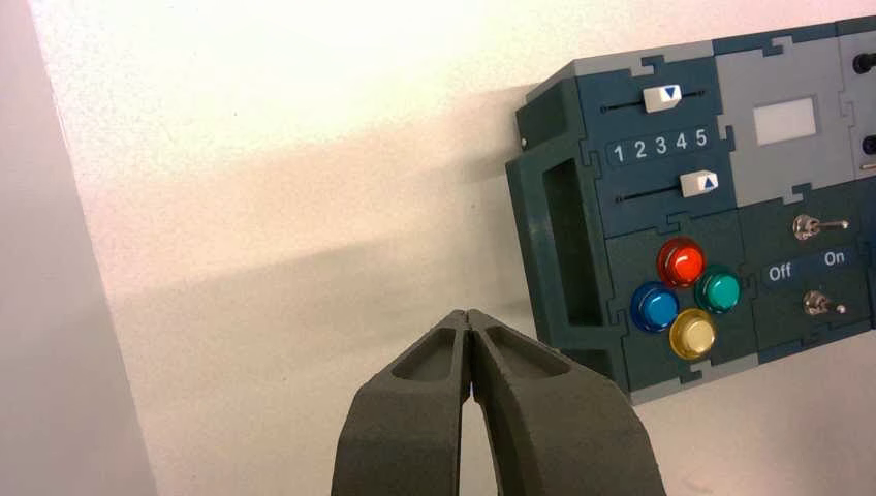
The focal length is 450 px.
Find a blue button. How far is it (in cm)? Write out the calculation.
Pixel: (655, 302)
Edge pixels: (636, 324), (669, 290)
Size in the image = sqrt((669 - 636)^2 + (324 - 290)^2) = 47 px
Physical size ≈ 2.9 cm
Depth = focal length * physical size / size in the image = 450 * 2.9 / 47 = 27.8 cm
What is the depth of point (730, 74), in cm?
29.0
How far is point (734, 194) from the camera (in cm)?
29.4
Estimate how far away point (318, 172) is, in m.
0.330
